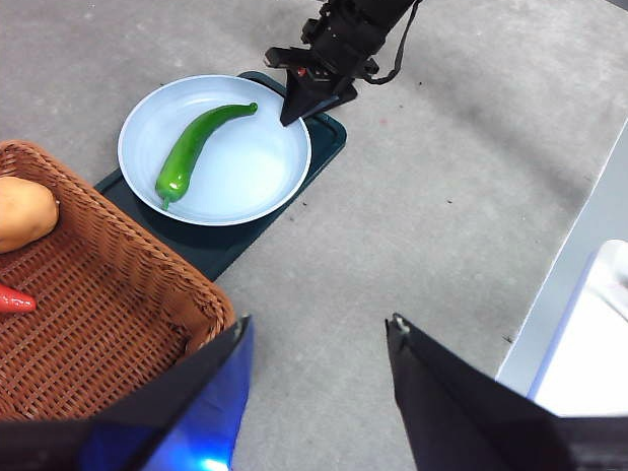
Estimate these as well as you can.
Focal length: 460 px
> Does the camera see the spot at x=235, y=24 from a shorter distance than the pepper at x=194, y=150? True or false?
False.
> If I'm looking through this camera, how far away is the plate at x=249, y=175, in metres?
0.512 m.
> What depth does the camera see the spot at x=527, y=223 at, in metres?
0.516 m.
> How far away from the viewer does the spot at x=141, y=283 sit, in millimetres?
415 mm.
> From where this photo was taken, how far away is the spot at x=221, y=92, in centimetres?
55.8 cm.
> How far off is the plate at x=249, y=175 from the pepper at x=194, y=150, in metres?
0.063 m.
